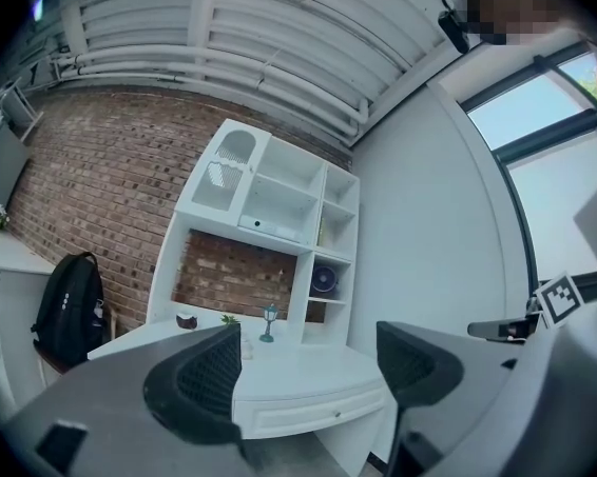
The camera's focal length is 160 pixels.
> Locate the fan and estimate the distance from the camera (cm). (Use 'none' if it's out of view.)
(325,280), 90.9 centimetres
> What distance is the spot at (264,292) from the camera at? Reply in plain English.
Around 103.9 centimetres.
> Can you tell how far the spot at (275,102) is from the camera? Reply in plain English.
128.0 centimetres from the camera.
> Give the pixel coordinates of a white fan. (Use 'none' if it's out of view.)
none
